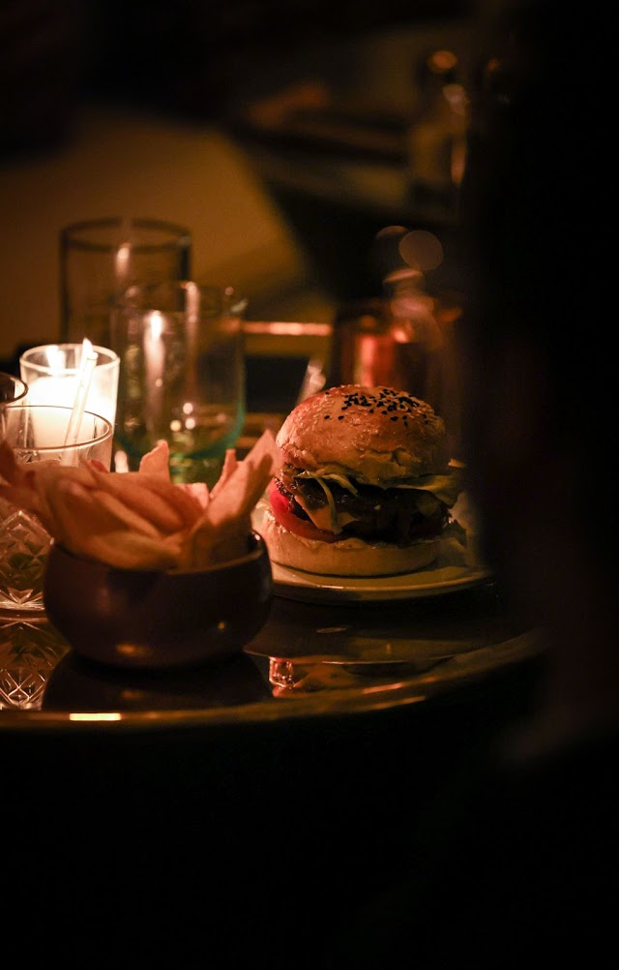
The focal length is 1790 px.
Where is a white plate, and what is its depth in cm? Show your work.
Pixel: (383, 585)
Edge pixels: (274, 585), (486, 567)
Span in the image = √((486 − 274)² + (585 − 567)²) = 213 px
Actual span ≈ 13.4 cm
Distance from the camera = focal length × actual span ÷ span in the image = 1790 × 13.4 ÷ 213 = 112.6 cm
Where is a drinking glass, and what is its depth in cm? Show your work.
Pixel: (179, 378)
Edge pixels: (177, 480), (185, 281)
Span in the image = √((185 − 177)² + (480 − 281)²) = 199 px
Actual span ≈ 15.1 cm
Distance from the camera = focal length × actual span ÷ span in the image = 1790 × 15.1 ÷ 199 = 135.8 cm
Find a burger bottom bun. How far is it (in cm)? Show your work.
Pixel: (345, 553)
Edge pixels: (267, 545), (432, 560)
Span in the image = √((432 − 267)² + (560 − 545)²) = 166 px
Actual span ≈ 10.5 cm
Distance from the camera = focal length × actual span ÷ span in the image = 1790 × 10.5 ÷ 166 = 113.2 cm
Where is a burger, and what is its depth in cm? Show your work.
Pixel: (361, 483)
Edge pixels: (298, 568), (421, 400)
Span in the image = √((421 − 298)² + (568 − 400)²) = 208 px
Actual span ≈ 13.4 cm
Distance from the camera = focal length × actual span ÷ span in the image = 1790 × 13.4 ÷ 208 = 115.3 cm
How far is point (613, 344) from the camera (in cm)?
101.3
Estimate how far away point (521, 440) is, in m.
1.11
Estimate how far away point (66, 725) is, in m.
0.98
